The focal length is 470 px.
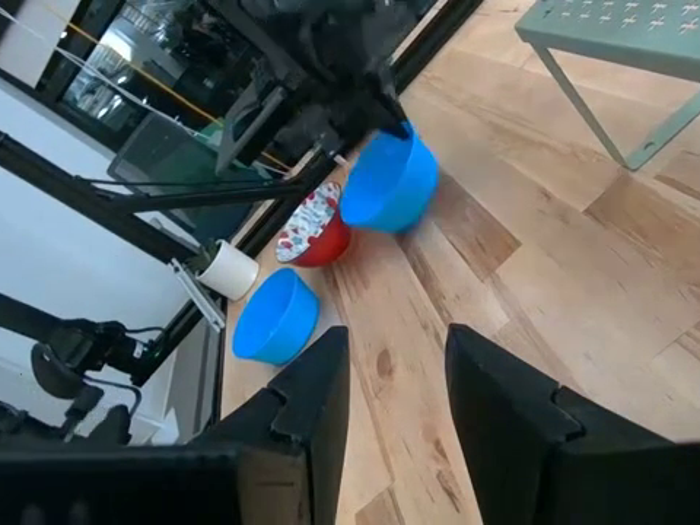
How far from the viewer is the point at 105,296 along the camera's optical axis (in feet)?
10.431

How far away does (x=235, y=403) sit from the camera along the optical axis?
59.2cm

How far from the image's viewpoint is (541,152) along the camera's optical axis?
0.410 m

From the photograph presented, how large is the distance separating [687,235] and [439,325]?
0.603 ft

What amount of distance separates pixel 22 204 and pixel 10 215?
90 mm

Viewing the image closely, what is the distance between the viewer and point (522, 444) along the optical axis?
0.066 meters

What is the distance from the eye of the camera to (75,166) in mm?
3276

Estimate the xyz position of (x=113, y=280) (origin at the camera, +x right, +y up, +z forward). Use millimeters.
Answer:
(-1601, -123, 3185)

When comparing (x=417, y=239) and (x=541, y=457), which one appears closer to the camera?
(x=541, y=457)

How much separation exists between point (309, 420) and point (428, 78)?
0.719 metres

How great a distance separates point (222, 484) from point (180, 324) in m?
0.915

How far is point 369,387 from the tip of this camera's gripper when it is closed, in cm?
31.7

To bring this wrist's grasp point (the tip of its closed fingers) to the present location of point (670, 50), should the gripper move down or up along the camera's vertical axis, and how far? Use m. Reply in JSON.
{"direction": "up", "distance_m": 0.095}

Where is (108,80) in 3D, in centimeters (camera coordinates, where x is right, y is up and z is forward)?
(-168.3, 126.6, 328.0)

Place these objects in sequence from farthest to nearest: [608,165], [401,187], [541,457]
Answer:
1. [401,187]
2. [608,165]
3. [541,457]

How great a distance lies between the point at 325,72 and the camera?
1.414ft

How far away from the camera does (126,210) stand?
76.4cm

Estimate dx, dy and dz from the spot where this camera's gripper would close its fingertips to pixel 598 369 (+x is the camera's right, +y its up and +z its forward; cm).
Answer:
(13.1, -4.3, 15.8)

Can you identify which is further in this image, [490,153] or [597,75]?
[490,153]

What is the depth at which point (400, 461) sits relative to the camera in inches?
13.42

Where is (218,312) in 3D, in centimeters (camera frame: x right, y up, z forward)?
(-22.3, -8.5, 79.9)

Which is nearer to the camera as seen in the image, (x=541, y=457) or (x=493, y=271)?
(x=541, y=457)

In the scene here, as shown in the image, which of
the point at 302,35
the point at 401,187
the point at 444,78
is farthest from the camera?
the point at 444,78

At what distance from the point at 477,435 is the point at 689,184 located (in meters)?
0.287

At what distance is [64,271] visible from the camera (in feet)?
10.040

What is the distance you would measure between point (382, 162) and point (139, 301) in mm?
3142

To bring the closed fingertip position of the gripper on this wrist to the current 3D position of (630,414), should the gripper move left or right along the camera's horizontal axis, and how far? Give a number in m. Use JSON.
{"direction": "right", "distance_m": 0.134}
